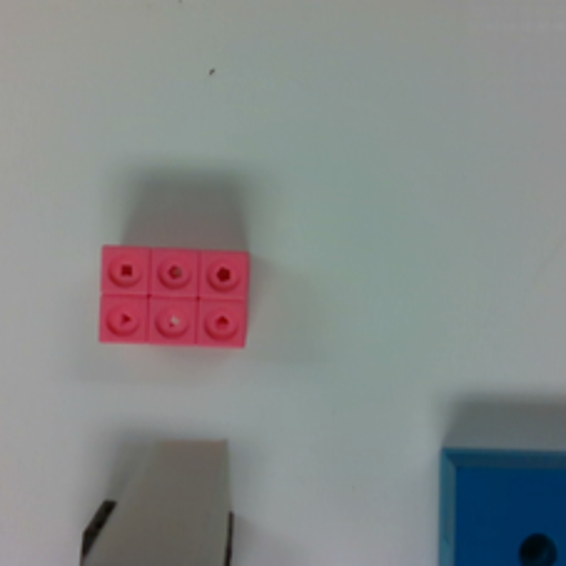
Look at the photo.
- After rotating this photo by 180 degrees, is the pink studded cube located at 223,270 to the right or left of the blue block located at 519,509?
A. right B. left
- A. right
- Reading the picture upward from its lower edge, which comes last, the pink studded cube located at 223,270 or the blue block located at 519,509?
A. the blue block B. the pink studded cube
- B. the pink studded cube
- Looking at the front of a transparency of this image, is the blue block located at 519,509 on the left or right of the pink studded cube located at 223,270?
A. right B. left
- A. right
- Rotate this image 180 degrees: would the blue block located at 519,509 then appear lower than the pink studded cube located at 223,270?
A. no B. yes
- A. no
